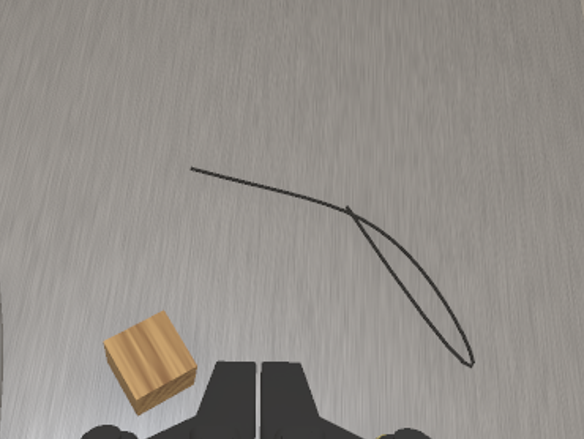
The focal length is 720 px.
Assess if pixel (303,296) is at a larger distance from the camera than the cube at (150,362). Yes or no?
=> yes
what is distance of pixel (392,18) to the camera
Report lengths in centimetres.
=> 73.7 cm
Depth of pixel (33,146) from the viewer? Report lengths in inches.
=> 23.5 in
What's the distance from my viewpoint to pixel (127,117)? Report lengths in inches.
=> 24.7 in
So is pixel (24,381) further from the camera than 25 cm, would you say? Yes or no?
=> yes
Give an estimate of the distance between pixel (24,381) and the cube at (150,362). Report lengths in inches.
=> 4.0 in
